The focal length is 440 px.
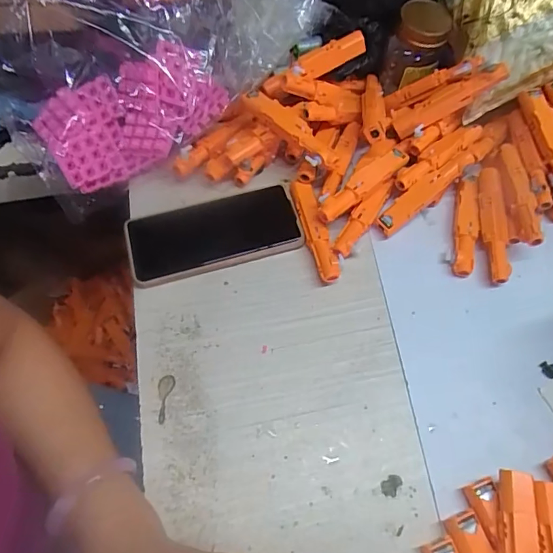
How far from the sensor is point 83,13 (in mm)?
389

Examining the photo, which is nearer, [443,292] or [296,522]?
[296,522]

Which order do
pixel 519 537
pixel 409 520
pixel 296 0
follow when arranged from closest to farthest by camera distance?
pixel 519 537
pixel 409 520
pixel 296 0

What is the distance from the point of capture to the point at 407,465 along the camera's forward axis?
1.126 feet

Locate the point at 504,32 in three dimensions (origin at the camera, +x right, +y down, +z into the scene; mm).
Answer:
(236, -252, 436)

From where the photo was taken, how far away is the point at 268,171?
482 mm

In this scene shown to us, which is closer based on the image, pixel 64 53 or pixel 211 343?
pixel 211 343

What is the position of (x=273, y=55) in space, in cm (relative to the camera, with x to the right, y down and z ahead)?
(-0.2, -22.7, 45.1)

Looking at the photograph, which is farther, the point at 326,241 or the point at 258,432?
the point at 326,241

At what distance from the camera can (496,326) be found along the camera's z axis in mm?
391

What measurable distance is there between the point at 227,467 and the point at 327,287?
179 millimetres

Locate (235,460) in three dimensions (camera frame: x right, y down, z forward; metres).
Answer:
(-0.032, 0.144, 0.349)

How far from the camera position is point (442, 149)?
445 millimetres

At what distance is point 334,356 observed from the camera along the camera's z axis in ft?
1.266

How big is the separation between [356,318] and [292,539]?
0.185 metres

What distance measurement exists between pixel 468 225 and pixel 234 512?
332mm

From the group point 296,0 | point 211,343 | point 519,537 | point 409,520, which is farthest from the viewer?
point 296,0

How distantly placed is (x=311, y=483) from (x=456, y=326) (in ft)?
0.613

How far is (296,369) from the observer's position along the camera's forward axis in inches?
15.08

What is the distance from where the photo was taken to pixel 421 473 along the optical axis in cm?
34.1

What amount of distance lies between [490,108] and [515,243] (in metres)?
0.154

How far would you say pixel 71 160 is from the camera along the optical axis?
1.504ft

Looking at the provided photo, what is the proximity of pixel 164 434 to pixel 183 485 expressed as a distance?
4.2cm
